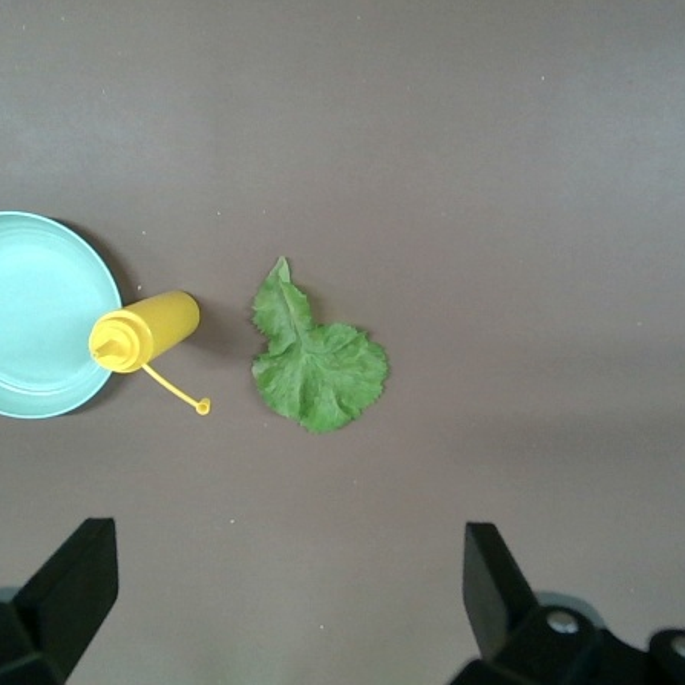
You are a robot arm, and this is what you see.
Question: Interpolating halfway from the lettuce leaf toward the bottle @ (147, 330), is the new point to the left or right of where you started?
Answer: left

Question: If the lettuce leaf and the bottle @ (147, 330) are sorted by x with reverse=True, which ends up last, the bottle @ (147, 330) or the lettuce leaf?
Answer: the bottle

